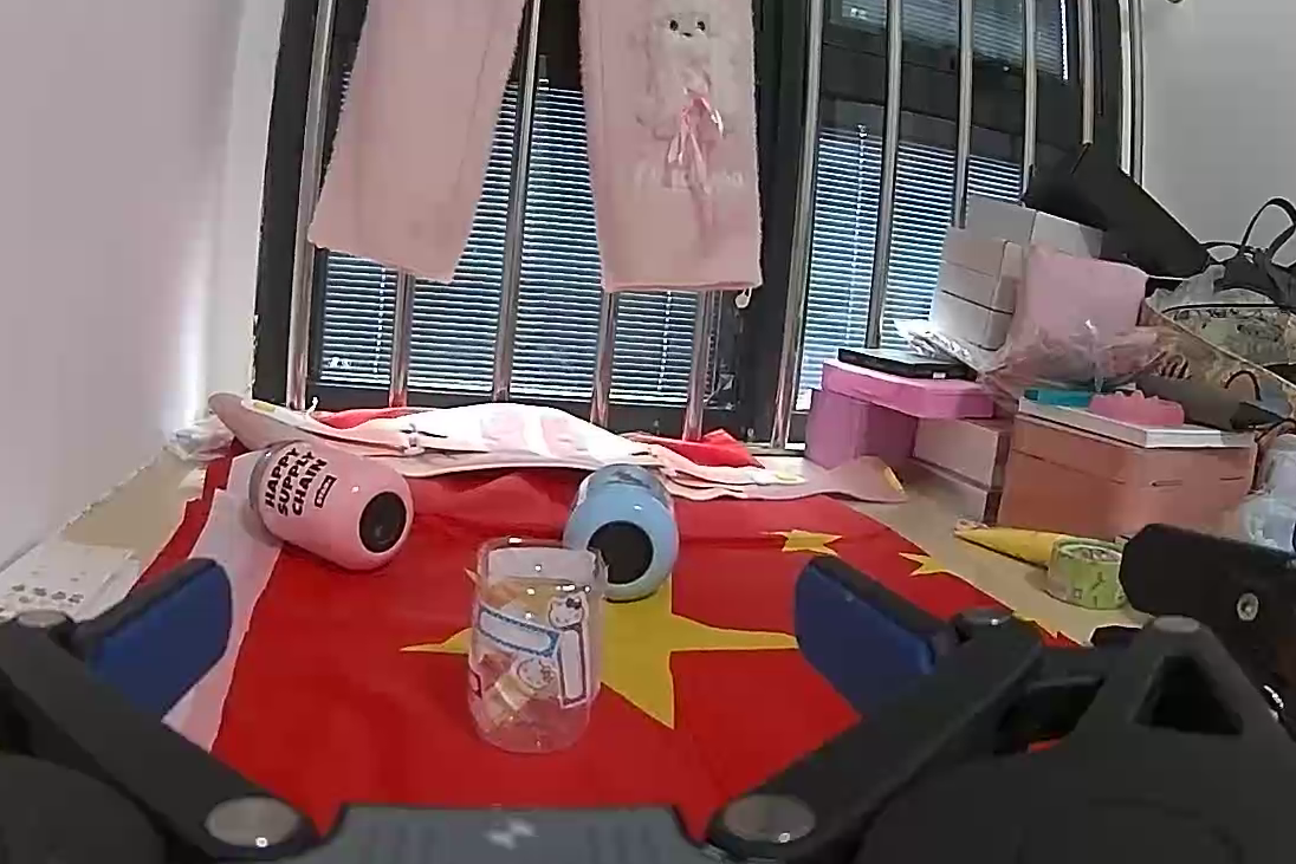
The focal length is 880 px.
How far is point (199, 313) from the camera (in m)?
1.089
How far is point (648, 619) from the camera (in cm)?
57.4
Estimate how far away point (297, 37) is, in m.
1.137
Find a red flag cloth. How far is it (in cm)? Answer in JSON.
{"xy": [401, 682], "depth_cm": 45.7}
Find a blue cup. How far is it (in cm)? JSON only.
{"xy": [622, 531], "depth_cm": 59.8}
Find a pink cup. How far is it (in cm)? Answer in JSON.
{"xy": [332, 518], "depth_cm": 60.7}
